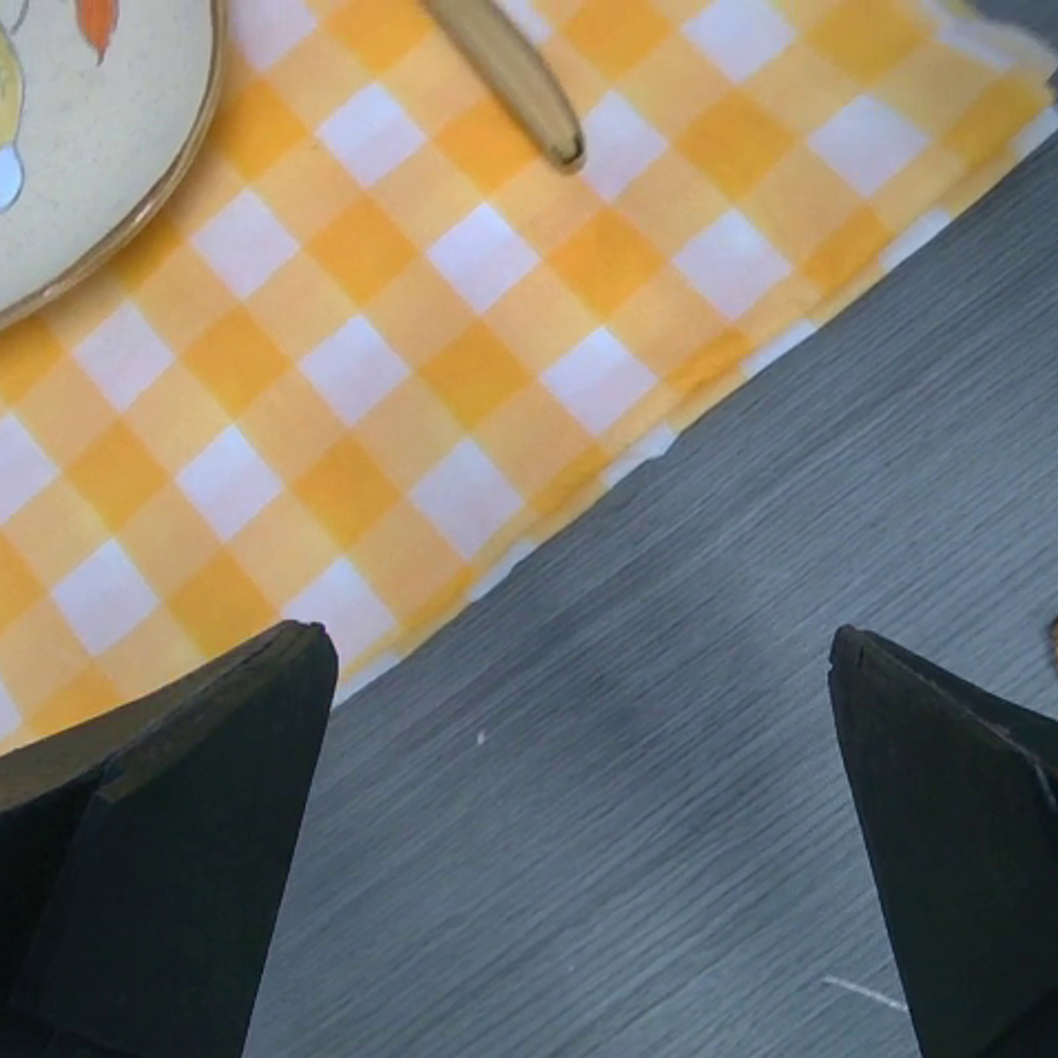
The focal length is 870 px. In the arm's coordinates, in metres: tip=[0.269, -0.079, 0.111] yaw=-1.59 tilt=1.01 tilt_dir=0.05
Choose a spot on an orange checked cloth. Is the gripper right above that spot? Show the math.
Orange checked cloth: pixel (386, 344)
Spot straight below the gripper: (613, 644)
Offset right in the image ≈ -0.065 m
Offset up in the image ≈ 0.087 m
Image right, in the arm's axes = (cos(yaw), sin(yaw)) = (cos(-1.59), sin(-1.59)) = (-0.019, -1.000)
Image up, in the arm's axes = (-sin(yaw), cos(yaw)) = (1.000, -0.019)
Move = offset right × image right + offset up × image up = -0.065 × (-0.019, -1.000) + 0.087 × (1.000, -0.019) = (0.088, 0.063) m
Target = tip + move = (0.269, -0.079) + (0.088, 0.063) = (0.357, -0.016) m
Distance to move = √(0.088² + 0.063²) = 0.108 m
Lined up (within 0.02 m)? 0.108 ≥ 0.02, so no
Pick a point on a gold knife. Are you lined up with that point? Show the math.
Gold knife: pixel (530, 94)
Spot straight below the gripper: (613, 644)
Offset right in the image ≈ -0.023 m
Offset up in the image ≈ 0.161 m
Image right, in the arm's axes = (cos(yaw), sin(yaw)) = (cos(-1.59), sin(-1.59)) = (-0.019, -1.000)
Image up, in the arm's axes = (-sin(yaw), cos(yaw)) = (1.000, -0.019)
Move = offset right × image right + offset up × image up = -0.023 × (-0.019, -1.000) + 0.161 × (1.000, -0.019) = (0.161, 0.020) m
Target = tip + move = (0.269, -0.079) + (0.161, 0.020) = (0.430, -0.059) m
Distance to move = √(0.161² + 0.020²) = 0.162 m
Lined up (within 0.02 m)? 0.162 ≥ 0.02, so no
